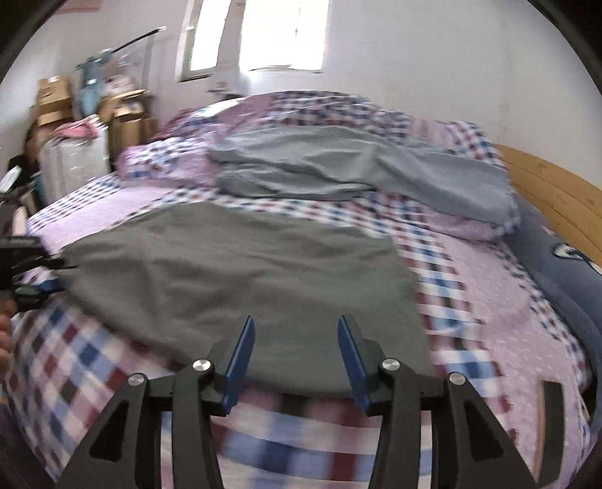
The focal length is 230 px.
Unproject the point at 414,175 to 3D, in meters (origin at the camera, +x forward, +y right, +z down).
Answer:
(0.581, 0.343, -0.251)

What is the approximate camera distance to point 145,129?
110.4 centimetres

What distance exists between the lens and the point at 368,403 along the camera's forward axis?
63 mm

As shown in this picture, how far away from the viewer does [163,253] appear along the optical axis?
268 millimetres

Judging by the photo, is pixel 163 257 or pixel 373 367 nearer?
pixel 373 367

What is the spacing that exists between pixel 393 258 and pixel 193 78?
162.7 cm

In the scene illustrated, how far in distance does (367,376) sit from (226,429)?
126mm

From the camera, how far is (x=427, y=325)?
0.856 ft

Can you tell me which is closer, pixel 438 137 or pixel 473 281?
pixel 473 281

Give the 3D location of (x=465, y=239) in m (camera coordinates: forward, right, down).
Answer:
(0.515, 0.464, -0.060)

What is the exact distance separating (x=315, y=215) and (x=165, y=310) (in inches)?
14.10

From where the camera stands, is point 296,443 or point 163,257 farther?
point 163,257

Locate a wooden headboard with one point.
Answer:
(557, 199)

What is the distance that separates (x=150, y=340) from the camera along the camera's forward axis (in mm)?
173

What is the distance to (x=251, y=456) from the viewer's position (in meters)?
0.116

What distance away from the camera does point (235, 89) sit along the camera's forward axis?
975 mm

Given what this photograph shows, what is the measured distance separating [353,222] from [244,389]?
16.10 inches

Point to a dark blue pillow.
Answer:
(557,278)

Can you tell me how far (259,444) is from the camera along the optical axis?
125mm
